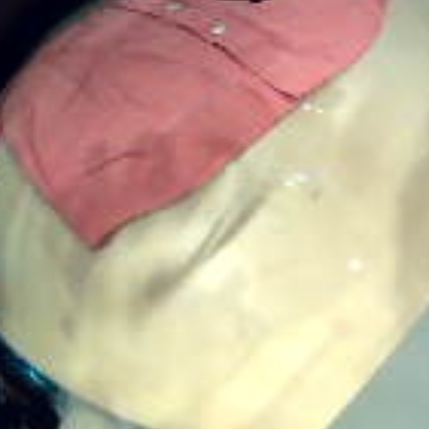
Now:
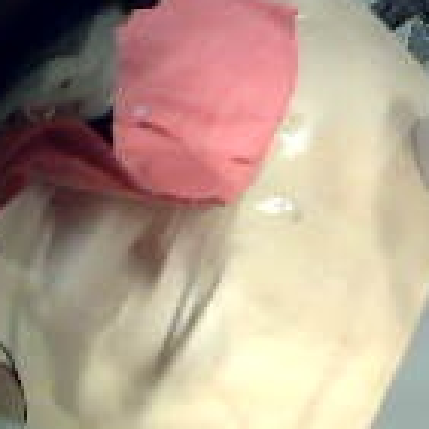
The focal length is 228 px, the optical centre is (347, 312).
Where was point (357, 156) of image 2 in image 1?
[395, 144]
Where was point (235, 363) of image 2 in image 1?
[225, 318]
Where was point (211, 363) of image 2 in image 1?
[202, 313]
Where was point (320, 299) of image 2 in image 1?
[322, 277]
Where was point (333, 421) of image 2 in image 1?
[307, 395]
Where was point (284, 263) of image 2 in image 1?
[294, 233]
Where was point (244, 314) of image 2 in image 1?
[244, 274]
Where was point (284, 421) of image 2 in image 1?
[260, 383]
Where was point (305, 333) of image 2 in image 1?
[300, 305]
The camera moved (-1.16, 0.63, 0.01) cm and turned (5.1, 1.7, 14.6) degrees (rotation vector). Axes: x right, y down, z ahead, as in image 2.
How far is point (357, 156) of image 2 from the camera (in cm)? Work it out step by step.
In image 1: (395, 144)
Lens distortion: too large to triangulate
Depth by eye: about 24.5 cm
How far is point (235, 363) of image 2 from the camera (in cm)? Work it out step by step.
In image 1: (225, 318)
Lens distortion: too large to triangulate
Depth by eye: about 21.3 cm
